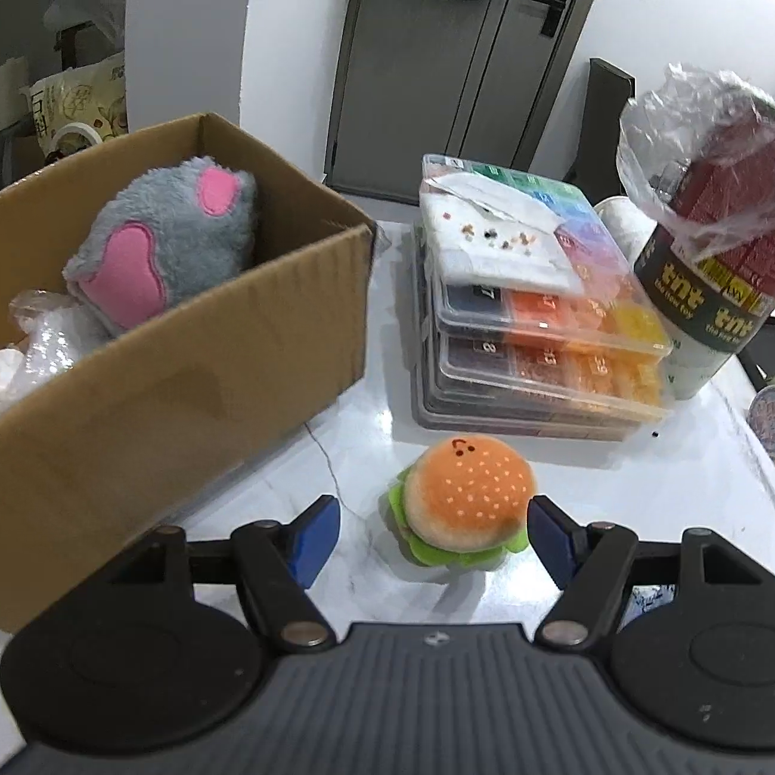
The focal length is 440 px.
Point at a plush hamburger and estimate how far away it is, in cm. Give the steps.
Pixel: (458, 504)
Opposite edges: (396, 519), (534, 482)
Span in pixels = √((534 - 396)² + (519 - 482)²) = 143 px
True span ≈ 5.7 cm
Distance = focal length × true span / span in pixels = 440 × 5.7 / 143 = 17.5 cm
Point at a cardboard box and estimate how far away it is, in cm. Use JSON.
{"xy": [196, 391], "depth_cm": 11.8}
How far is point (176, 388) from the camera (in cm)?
11.1
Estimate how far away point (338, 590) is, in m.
0.159
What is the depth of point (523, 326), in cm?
19.2
